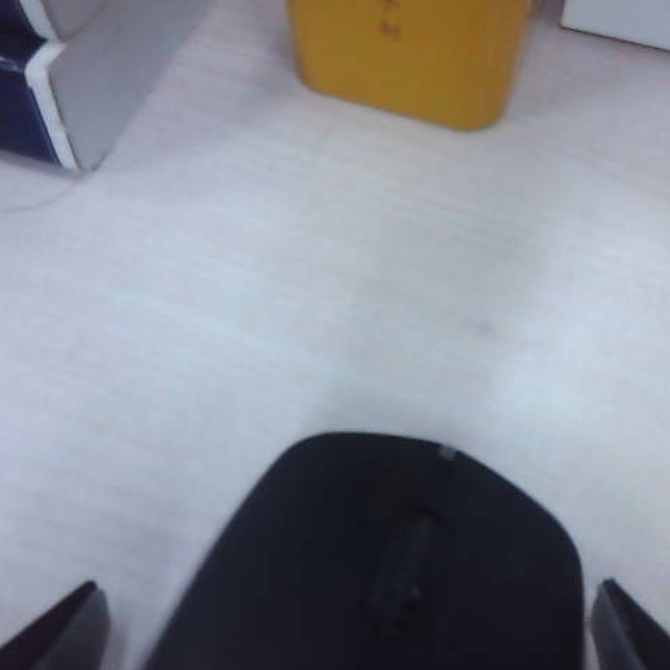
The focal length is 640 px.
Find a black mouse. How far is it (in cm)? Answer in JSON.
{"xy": [378, 554], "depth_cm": 10.1}
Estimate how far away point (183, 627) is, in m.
0.10
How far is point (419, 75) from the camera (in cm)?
15.6
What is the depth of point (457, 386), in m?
0.14
